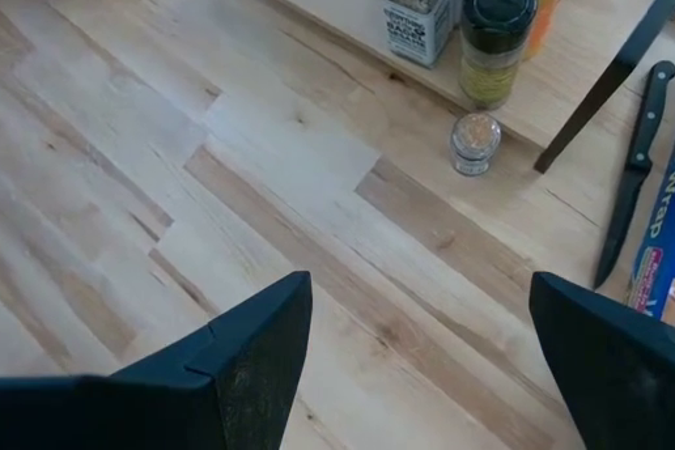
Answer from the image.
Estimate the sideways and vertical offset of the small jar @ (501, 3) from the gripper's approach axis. You'd move 0.060 metres to the right and 0.086 metres up.
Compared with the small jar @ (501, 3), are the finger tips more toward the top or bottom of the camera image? The finger tips are closer to the bottom edge than the small jar @ (501, 3).
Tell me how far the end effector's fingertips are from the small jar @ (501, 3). Around 0.212 metres to the small jar @ (501, 3).
